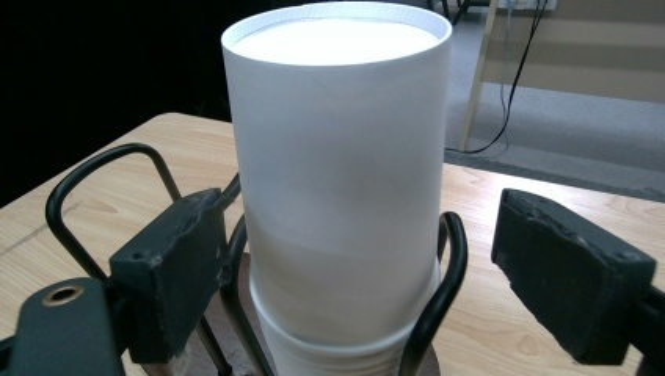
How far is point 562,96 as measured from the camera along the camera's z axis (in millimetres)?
1950

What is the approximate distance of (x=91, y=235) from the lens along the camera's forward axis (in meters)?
0.323

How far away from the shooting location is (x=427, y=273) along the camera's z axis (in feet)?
0.361

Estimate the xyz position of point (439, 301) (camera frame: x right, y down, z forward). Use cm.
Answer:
(3.4, 3.6, 10.8)

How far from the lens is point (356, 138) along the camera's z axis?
0.074 meters

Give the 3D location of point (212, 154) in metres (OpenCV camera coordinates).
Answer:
(-0.147, -0.041, 0.421)

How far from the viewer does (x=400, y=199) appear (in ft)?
0.285

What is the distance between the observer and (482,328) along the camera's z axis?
23.2cm

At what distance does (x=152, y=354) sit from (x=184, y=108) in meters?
1.452

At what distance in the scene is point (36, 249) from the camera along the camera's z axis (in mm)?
313

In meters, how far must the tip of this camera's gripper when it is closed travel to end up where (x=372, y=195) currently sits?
0.030

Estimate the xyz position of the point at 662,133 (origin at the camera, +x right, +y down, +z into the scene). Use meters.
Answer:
(1.564, -0.254, 1.603)

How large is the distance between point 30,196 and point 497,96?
5.580 ft

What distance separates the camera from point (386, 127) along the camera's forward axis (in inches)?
2.95

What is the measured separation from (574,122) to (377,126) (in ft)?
6.797

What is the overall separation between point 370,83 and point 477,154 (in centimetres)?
163.3

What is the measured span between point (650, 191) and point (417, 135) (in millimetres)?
1722

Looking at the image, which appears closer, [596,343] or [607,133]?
[596,343]

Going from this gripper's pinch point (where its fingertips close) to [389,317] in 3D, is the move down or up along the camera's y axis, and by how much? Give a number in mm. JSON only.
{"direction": "down", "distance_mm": 34}

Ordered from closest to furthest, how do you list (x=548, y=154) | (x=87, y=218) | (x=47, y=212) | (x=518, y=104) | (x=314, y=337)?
1. (x=314, y=337)
2. (x=47, y=212)
3. (x=87, y=218)
4. (x=548, y=154)
5. (x=518, y=104)

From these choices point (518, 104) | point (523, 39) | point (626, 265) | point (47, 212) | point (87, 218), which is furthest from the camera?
point (518, 104)

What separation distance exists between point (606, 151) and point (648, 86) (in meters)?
0.457

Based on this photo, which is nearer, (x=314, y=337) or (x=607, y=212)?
(x=314, y=337)

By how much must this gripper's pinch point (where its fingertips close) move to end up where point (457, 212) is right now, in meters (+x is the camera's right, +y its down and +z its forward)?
(0.109, 0.017, 0.208)

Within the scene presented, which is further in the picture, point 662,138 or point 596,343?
point 662,138

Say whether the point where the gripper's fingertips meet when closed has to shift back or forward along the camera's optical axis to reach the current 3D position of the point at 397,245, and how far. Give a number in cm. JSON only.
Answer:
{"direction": "back", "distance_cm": 1.8}

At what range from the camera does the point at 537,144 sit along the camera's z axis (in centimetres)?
158.9
